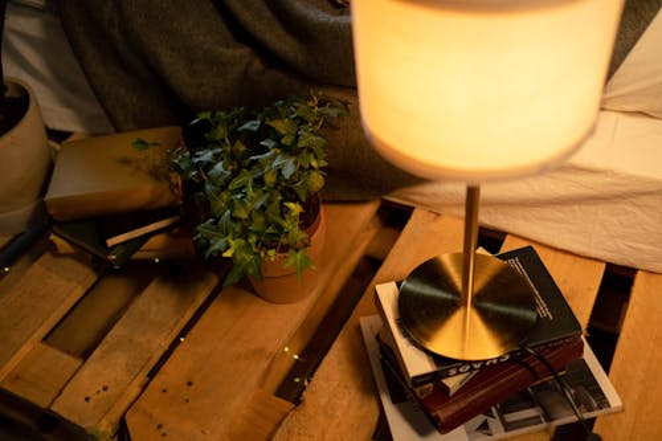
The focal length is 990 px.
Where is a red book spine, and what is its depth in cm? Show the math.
Position in the image: (493, 386)
Edges: (428, 413), (583, 346)
Span in the image = sqrt((583 - 428)**2 + (413 - 346)**2) = 169 px
Real span ~ 18.9 cm
Distance = focal length * real span / span in the image = 990 * 18.9 / 169 = 110.7 cm
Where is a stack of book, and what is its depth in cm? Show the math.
Position in the image: (486, 382)
Edges: (378, 379), (597, 363)
Span in the image = sqrt((597 - 378)**2 + (379 - 363)**2) = 220 px
Real span ~ 25.0 cm
Distance = focal length * real span / span in the image = 990 * 25.0 / 220 = 112.5 cm
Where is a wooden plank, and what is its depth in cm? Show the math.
Position in the image: (348, 355)
Edges: (311, 437), (436, 215)
Span in the image = sqrt((436 - 311)**2 + (437 - 215)**2) = 255 px
Real span ~ 31.0 cm
Distance = focal length * real span / span in the image = 990 * 31.0 / 255 = 120.4 cm
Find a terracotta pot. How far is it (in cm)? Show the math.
Position in the image: (287, 277)
Edges: (268, 301), (325, 216)
Span in the image = sqrt((325 - 268)**2 + (301 - 216)**2) = 102 px
Real span ~ 13.0 cm
Distance = focal length * real span / span in the image = 990 * 13.0 / 102 = 126.2 cm
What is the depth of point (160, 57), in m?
1.391
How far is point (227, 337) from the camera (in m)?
1.261
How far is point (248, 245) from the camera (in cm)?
116.8
